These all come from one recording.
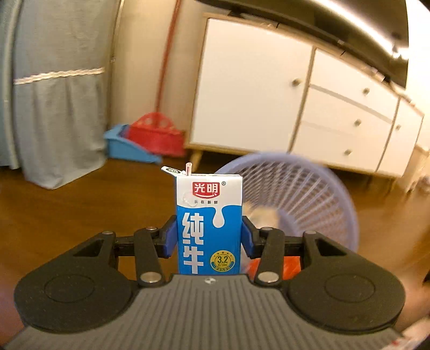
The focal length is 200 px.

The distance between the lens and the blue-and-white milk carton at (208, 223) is 13 cm.
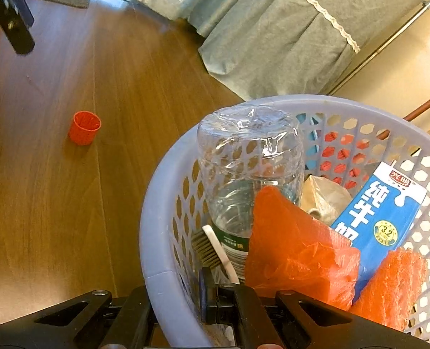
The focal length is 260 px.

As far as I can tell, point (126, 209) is 27 cm from the camera.
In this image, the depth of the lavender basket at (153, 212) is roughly 11 cm.
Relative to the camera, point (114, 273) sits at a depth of 22 cm.
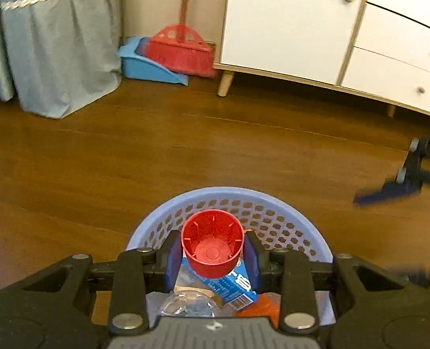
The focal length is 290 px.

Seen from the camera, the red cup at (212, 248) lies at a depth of 17 cm.
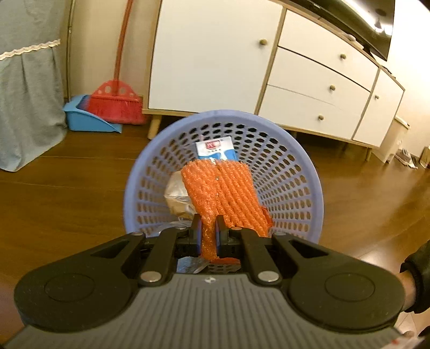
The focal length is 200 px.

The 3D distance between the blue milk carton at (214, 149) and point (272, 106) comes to 53 cm.
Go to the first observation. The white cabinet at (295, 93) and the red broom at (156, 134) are 59 cm apart.
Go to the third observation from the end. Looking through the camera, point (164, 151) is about 37 cm away.
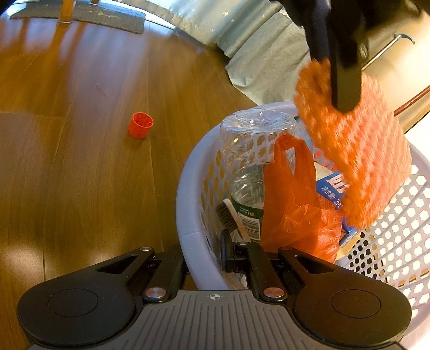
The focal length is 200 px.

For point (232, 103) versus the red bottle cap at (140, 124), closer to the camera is the red bottle cap at (140, 124).
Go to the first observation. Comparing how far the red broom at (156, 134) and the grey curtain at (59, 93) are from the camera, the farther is the red broom.
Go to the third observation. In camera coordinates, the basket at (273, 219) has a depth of 38 cm.
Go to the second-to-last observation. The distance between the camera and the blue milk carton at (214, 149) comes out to 26 cm.
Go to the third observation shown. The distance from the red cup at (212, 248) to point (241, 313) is 24 cm.
